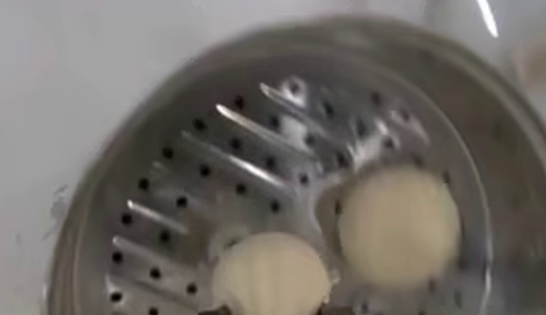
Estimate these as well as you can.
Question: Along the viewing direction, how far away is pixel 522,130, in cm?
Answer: 28.6 centimetres

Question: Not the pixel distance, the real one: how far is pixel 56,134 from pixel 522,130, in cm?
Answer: 34.7 centimetres

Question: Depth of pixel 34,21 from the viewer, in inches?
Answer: 16.0 inches

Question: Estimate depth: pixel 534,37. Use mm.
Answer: 513 millimetres

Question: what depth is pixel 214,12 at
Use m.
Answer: 0.446 metres

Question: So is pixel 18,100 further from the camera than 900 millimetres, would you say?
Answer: no

